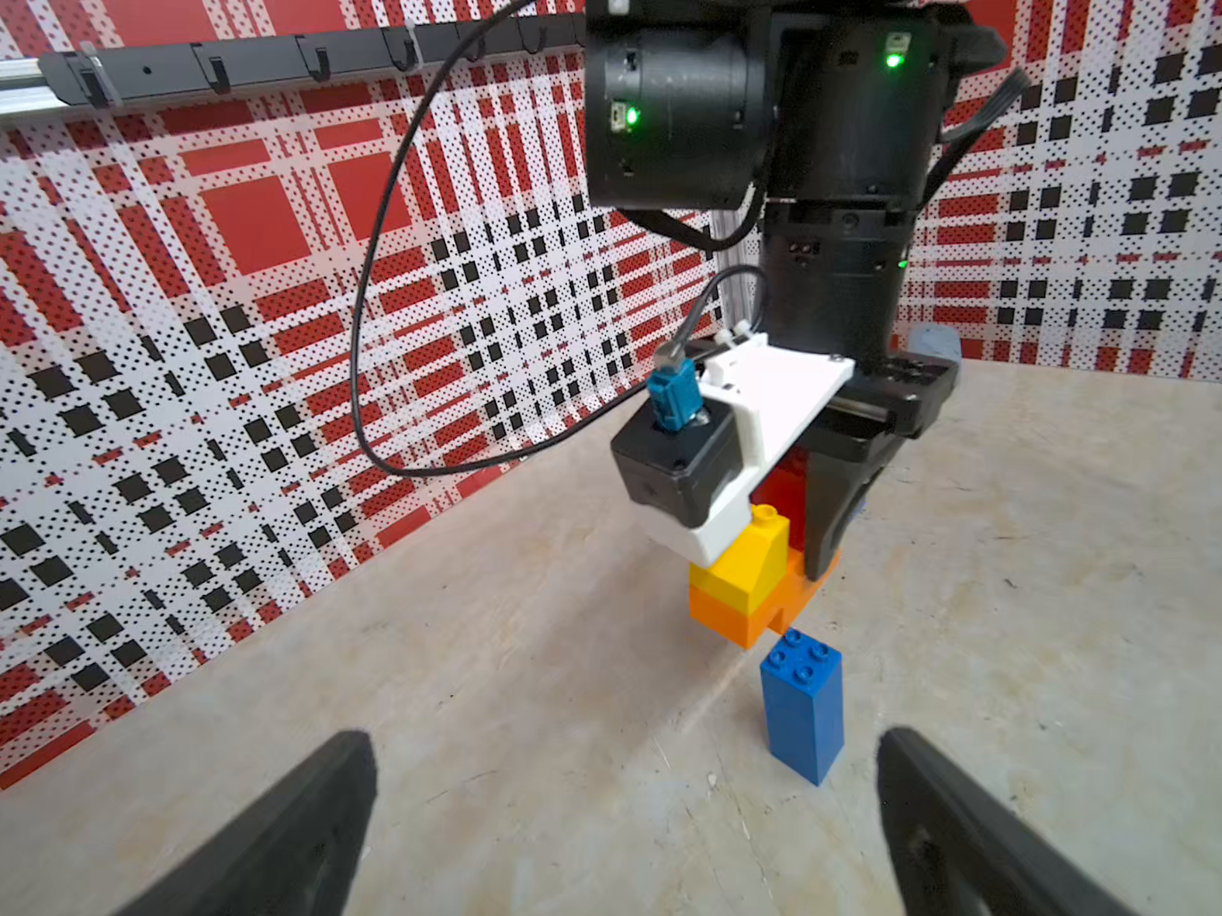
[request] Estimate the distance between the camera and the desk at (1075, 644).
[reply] Somewhere near 33.6 centimetres.
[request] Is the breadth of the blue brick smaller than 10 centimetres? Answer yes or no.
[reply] Yes
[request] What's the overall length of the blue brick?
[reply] Roughly 8.6 centimetres at its longest.
